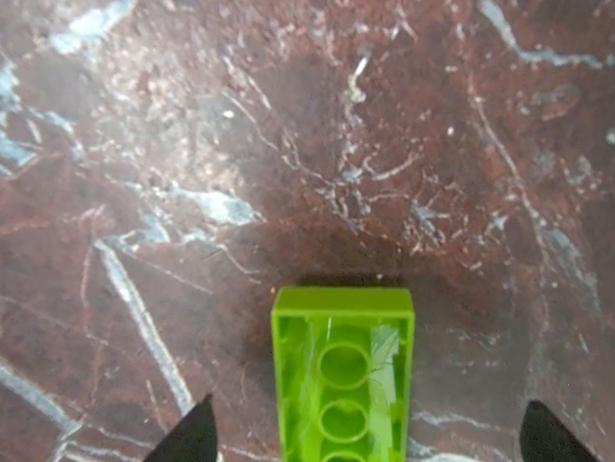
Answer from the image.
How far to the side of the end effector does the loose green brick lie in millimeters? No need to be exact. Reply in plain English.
7 mm left to line up with the loose green brick.
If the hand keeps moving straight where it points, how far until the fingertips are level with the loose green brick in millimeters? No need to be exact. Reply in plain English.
About 7 mm along the axis.
